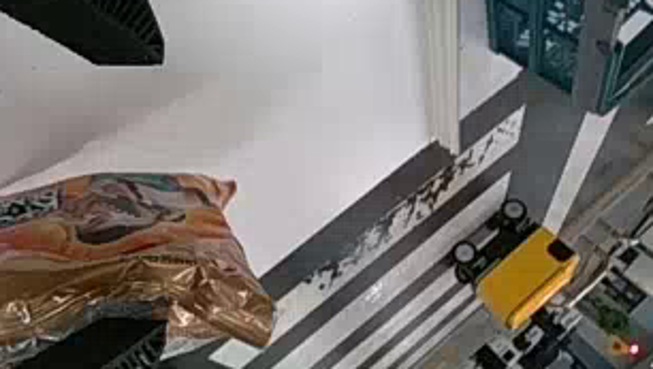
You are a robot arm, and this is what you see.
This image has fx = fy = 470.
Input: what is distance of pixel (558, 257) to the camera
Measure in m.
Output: 3.384 m.
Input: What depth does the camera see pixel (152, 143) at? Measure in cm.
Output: 37.1 cm.
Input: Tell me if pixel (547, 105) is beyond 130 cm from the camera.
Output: Yes.
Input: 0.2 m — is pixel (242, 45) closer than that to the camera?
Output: No.
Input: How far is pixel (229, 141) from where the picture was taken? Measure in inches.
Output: 16.5 in.
